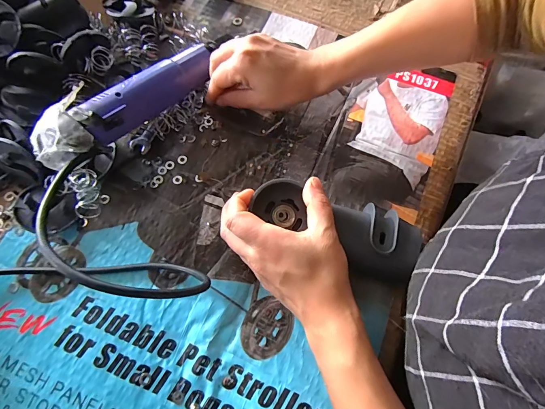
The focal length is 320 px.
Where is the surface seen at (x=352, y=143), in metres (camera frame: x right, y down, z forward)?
(0.092, -0.071, 0.375)

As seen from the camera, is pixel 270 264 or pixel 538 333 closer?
pixel 538 333

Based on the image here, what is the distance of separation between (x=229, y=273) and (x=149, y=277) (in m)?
0.077

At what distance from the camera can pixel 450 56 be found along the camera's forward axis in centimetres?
30.3

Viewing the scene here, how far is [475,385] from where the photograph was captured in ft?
0.589

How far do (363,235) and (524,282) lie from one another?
0.448ft

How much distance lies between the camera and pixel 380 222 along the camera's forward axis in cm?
31.0

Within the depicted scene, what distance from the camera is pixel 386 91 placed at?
39.4cm

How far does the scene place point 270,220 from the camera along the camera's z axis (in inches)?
11.61

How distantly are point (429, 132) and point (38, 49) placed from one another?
0.446m

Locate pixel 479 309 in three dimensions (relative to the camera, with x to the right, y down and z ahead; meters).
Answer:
(0.110, 0.055, 0.171)

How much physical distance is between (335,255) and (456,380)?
0.364 ft

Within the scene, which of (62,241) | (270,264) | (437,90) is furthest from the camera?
(437,90)

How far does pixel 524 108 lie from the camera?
790 millimetres

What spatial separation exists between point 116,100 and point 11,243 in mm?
184

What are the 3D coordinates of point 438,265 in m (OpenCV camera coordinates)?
(0.120, 0.044, 0.233)

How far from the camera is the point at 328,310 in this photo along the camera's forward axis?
25.0 cm

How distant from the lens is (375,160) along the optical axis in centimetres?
36.5

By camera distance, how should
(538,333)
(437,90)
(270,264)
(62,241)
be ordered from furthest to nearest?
(437,90) → (62,241) → (270,264) → (538,333)

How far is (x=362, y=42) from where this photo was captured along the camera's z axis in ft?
0.983

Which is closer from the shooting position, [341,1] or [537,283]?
[537,283]

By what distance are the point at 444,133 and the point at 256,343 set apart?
310mm

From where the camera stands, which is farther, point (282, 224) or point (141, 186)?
point (141, 186)
